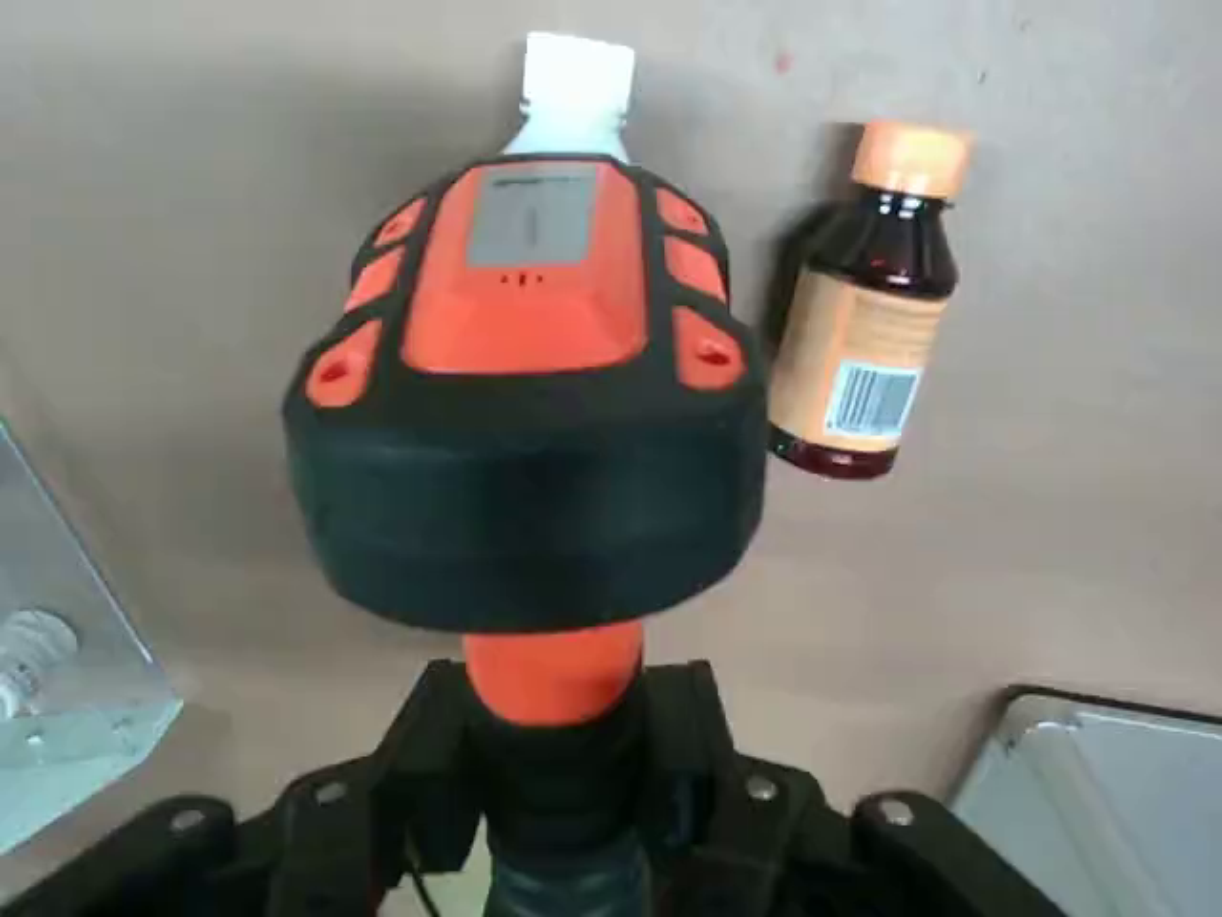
<question>From the image, estimate how long the brown bottle at <863, 335> really is. I need it in inches.</question>
<answer>3.9 inches</answer>
<question>Camera distance of the white bottle at <577, 81> (inches)?</question>
<answer>7.4 inches</answer>
<question>Say the depth of the barcode scanner at <526, 383>. I need it in inches.</question>
<answer>3.1 inches</answer>
<question>Work out how far the brown bottle at <863, 335> is from the camera's viewpoint. I need it in inches.</question>
<answer>8.1 inches</answer>
